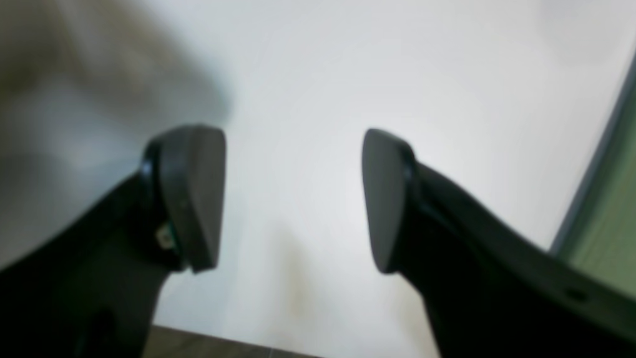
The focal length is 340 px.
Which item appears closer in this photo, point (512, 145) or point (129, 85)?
point (129, 85)

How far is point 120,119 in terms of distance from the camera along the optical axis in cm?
15.6

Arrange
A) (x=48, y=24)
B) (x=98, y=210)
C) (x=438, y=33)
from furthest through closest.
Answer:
1. (x=438, y=33)
2. (x=48, y=24)
3. (x=98, y=210)

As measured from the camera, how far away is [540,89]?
212 mm

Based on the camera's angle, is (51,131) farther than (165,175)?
Yes

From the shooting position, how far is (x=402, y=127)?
194 mm

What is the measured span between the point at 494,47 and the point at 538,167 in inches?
3.16

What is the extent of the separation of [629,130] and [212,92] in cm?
25.8

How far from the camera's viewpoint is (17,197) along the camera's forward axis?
15.1 centimetres

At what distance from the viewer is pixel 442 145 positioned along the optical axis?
0.665 ft

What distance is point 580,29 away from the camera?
0.210 metres

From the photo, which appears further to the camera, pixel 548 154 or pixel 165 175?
pixel 548 154

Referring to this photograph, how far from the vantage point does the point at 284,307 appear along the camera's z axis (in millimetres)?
198

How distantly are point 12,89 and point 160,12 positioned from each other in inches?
2.95

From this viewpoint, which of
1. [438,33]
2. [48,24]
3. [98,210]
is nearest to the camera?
[98,210]

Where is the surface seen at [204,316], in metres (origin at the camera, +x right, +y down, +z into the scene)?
(-0.064, 0.077, 0.187)

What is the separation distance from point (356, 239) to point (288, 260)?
41 mm

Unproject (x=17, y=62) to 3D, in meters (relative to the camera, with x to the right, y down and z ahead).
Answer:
(-0.134, -0.052, 0.141)

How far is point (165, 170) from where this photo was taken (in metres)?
0.075

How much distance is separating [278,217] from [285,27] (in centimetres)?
9.8

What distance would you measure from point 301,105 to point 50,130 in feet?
0.394

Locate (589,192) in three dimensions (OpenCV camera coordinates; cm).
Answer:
(17.6, 0.9, 23.5)

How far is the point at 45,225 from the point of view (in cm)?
15.7
